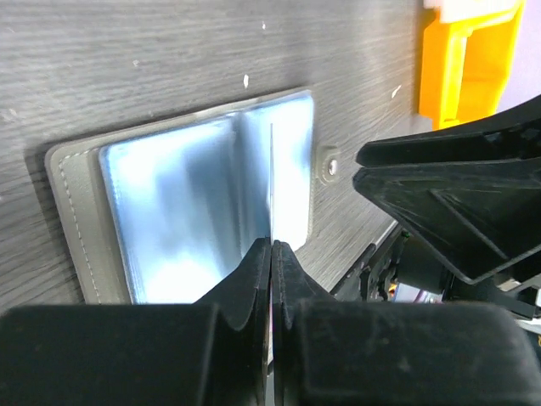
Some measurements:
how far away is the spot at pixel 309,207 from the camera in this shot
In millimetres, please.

251

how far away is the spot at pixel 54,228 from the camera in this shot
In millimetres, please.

117

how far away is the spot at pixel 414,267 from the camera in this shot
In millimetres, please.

423

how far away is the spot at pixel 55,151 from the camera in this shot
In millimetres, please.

112

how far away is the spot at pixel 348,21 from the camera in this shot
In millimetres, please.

252

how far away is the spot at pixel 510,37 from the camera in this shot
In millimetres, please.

458

